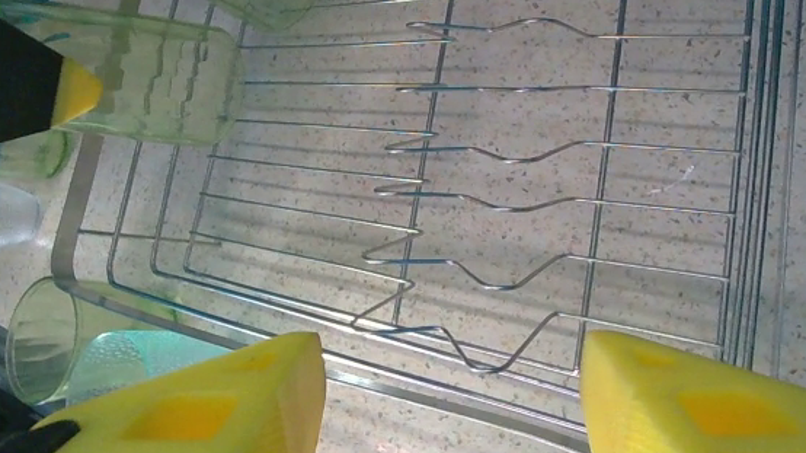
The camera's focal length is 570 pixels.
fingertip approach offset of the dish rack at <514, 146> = 24.9 centimeters
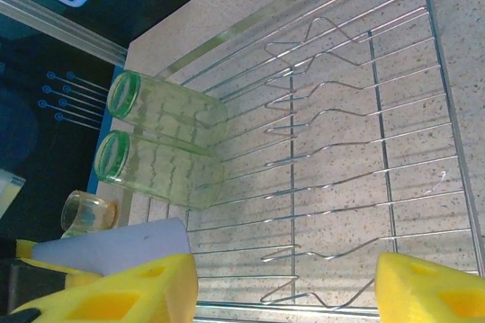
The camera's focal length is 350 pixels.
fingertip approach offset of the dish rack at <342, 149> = 28.0 centimeters
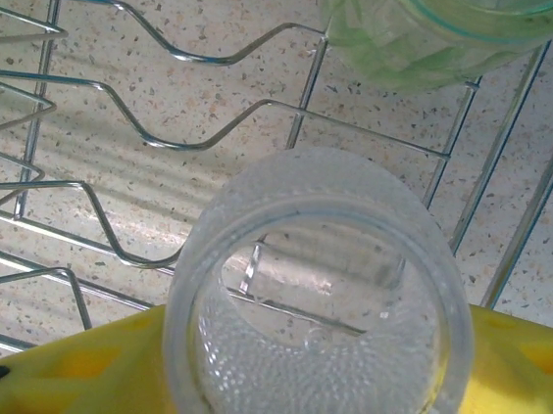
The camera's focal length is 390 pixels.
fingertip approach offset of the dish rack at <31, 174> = 11.0 centimeters
